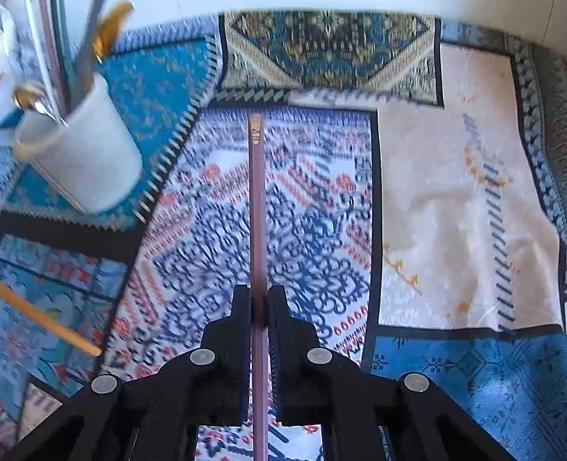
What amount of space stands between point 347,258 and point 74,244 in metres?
0.22

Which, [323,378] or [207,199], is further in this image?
[207,199]

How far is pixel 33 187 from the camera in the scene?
0.27 m

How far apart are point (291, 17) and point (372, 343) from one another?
1.022 feet

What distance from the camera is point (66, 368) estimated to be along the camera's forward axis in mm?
171

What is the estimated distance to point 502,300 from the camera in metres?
0.17

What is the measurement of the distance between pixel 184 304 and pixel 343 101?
224mm

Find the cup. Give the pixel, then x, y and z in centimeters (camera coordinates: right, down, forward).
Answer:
(85,158), at (-14.5, -5.3, 19.2)

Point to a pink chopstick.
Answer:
(257, 214)

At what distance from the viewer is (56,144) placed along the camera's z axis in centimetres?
16.5

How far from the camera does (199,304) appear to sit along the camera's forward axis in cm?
19.3

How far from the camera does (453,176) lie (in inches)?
8.88

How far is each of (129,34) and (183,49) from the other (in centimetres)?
8.7

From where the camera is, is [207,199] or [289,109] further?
[289,109]

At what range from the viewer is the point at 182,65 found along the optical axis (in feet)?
1.07

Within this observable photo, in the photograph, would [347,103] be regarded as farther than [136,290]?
Yes

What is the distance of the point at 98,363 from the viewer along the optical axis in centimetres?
17.4

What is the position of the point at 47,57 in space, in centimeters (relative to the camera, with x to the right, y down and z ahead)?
(-20.1, -15.0, 18.0)

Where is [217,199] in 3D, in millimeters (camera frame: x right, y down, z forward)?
(-50, -23, 233)
